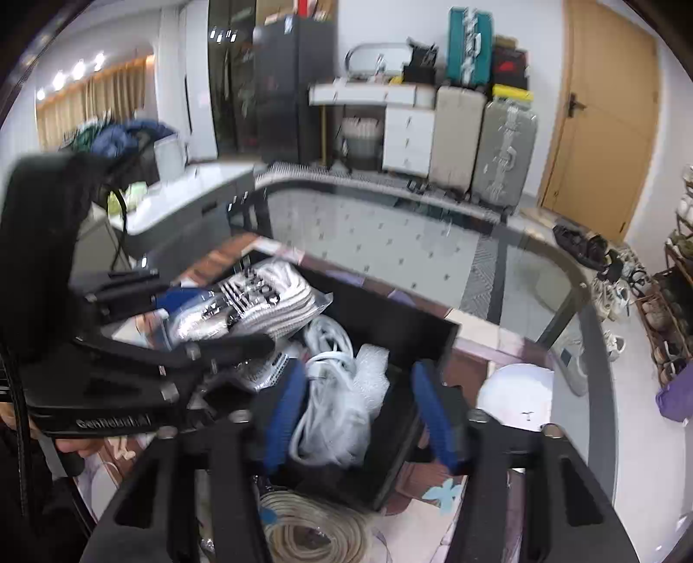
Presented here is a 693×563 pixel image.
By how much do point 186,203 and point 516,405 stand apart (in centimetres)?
100.8

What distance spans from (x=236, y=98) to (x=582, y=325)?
303.2 cm

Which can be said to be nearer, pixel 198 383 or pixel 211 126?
pixel 198 383

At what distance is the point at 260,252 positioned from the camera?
0.210 m

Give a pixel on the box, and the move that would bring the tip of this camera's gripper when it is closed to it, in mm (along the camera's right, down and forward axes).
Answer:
[416,329], offset (37, -17, 45)

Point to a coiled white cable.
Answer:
(329,389)

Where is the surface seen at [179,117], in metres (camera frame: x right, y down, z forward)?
(-2.219, -2.269, 2.121)

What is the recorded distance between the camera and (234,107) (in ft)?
6.422

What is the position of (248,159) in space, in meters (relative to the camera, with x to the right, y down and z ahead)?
(-1.140, -1.458, 2.292)

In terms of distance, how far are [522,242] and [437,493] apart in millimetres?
456

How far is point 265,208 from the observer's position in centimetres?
55.9

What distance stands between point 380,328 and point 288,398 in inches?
4.35

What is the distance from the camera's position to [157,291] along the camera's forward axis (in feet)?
0.454

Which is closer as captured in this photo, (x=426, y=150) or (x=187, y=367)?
(x=187, y=367)

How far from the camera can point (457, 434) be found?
70mm

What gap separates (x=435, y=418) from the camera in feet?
0.275

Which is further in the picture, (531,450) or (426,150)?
(426,150)

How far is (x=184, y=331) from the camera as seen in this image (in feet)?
0.444

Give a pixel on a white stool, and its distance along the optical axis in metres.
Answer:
(516,394), 0.198 metres

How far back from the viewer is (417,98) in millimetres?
1333
